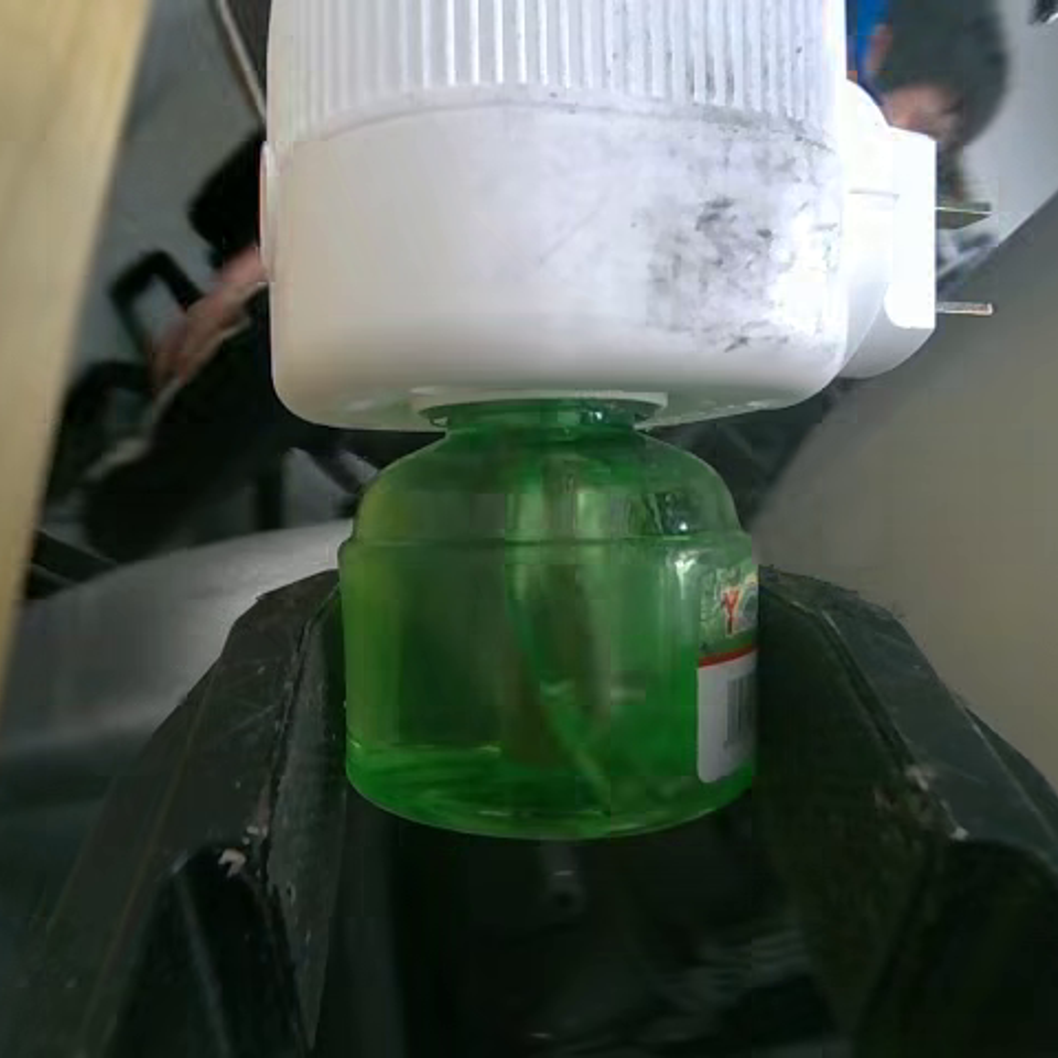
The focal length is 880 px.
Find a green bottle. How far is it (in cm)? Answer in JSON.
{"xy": [534, 653], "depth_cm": 7.5}
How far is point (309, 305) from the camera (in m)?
0.067
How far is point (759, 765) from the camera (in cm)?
8.4
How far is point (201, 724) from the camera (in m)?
0.068
